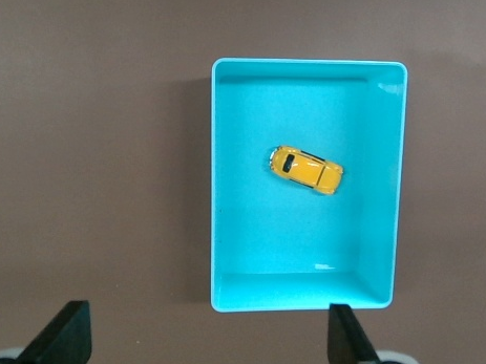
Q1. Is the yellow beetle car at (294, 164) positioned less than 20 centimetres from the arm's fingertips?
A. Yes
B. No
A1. B

